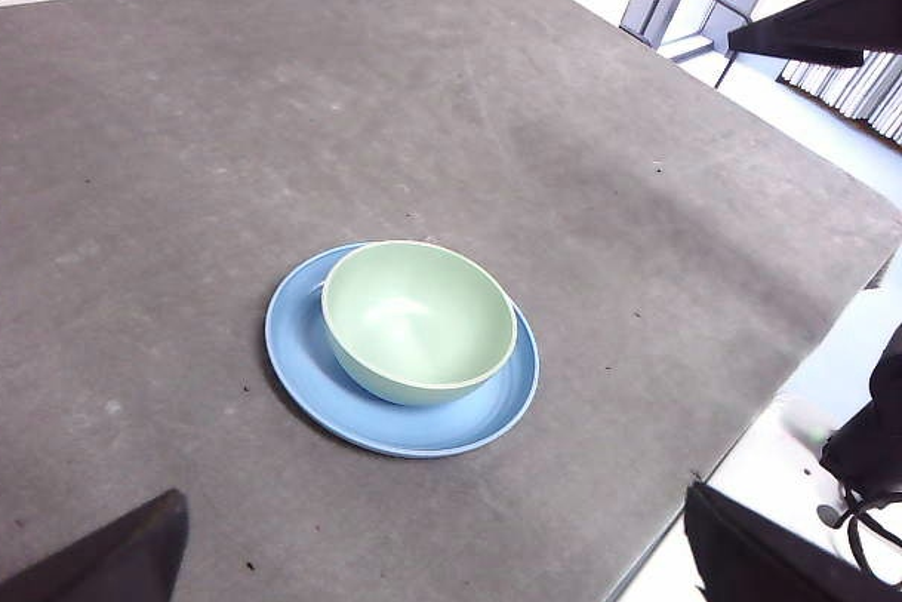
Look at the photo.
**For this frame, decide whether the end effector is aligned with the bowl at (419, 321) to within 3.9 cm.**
No

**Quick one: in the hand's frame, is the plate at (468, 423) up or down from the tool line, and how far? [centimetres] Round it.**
down: 15

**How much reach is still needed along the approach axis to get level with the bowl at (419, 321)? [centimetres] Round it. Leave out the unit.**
39

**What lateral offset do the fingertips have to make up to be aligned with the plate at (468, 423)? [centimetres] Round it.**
right: 2

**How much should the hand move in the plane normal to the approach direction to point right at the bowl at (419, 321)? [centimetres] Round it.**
left: 2, down: 9

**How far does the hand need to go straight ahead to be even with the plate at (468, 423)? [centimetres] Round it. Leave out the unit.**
32

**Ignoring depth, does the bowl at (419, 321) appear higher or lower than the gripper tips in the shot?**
Higher

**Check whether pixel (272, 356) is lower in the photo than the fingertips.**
No

